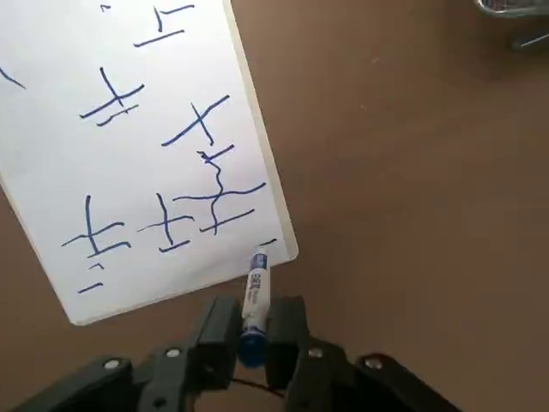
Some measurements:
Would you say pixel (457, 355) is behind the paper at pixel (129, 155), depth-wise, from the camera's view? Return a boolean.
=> True
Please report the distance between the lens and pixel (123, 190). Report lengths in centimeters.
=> 28.6 cm.
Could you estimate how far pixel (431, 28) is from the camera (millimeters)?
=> 290 mm.
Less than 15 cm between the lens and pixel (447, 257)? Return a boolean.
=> False
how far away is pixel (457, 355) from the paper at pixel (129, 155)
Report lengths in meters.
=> 0.407 m.
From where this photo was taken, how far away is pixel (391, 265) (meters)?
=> 0.339 m.
